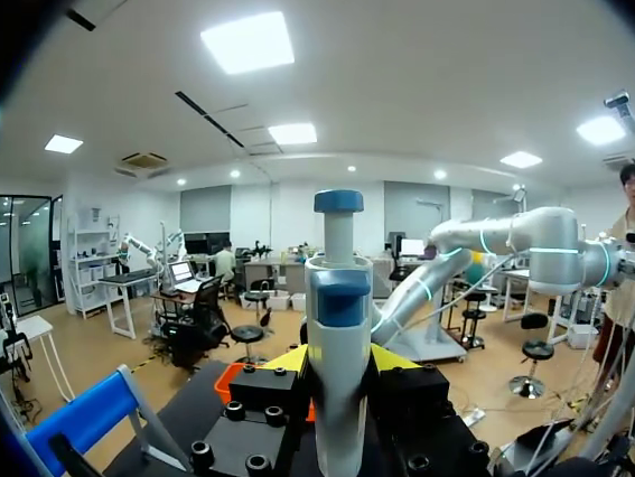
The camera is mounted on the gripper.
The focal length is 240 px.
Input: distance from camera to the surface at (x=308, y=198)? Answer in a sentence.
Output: Seen from the camera, the surface at (x=308, y=198) lies at a depth of 5.3 m.
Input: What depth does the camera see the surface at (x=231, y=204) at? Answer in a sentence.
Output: The camera sees the surface at (x=231, y=204) at a depth of 5.6 m.
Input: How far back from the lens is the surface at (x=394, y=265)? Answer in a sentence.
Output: The image puts the surface at (x=394, y=265) at a depth of 4.8 m.
